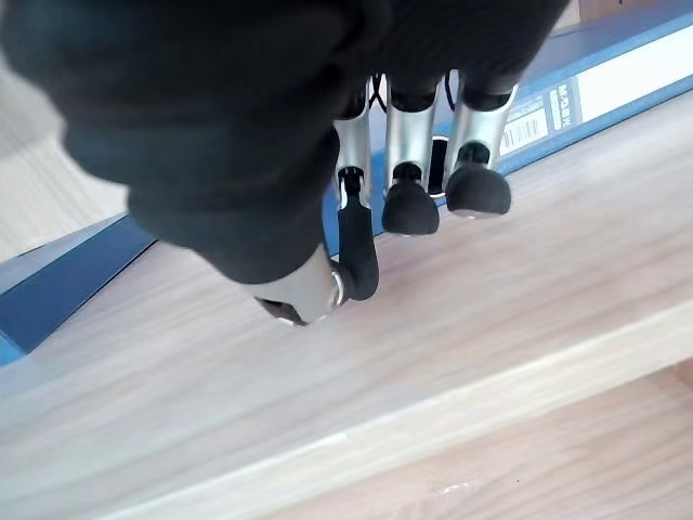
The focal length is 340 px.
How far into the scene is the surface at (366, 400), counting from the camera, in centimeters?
10.4
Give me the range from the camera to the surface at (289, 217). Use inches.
2.7
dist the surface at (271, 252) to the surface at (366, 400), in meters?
0.058
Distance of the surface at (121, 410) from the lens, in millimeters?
144
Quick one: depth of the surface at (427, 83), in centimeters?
11.5
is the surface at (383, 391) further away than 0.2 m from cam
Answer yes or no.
no
